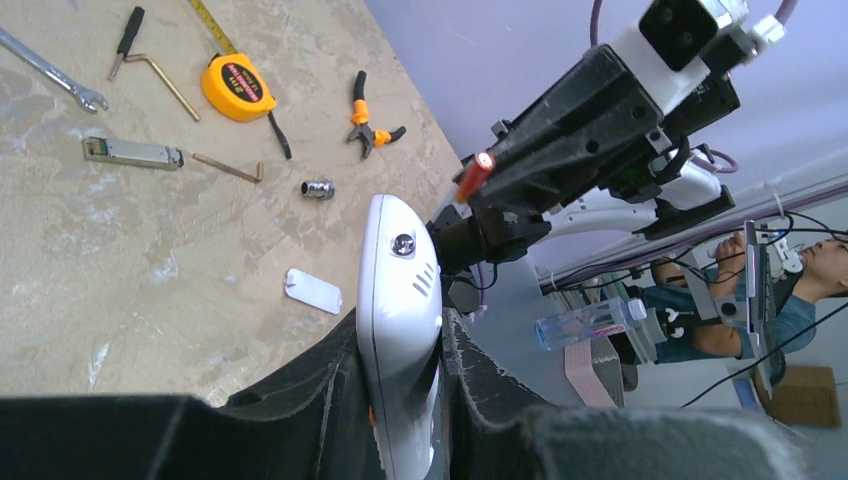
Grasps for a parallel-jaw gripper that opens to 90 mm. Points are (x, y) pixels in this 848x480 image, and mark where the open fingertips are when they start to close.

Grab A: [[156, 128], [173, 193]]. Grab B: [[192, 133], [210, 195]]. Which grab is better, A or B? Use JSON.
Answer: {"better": "A", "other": "misses"}

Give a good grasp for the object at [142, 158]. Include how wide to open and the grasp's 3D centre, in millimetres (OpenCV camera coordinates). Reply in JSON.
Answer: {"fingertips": [[134, 133], [140, 180]], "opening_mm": 37, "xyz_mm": [-207, -61, 300]}

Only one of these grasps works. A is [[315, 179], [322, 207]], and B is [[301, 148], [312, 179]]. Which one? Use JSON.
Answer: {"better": "A", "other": "misses"}

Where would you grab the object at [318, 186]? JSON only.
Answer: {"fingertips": [[308, 174], [318, 210]]}

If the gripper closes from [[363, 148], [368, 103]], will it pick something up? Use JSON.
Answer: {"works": false, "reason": "finger_hits_object"}

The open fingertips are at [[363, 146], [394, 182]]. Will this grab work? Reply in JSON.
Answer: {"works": false, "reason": "finger_hits_object"}

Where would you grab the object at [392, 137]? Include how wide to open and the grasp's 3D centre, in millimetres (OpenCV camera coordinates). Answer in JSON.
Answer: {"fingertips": [[346, 102], [392, 151]], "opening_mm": 89, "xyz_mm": [-80, -152, 564]}

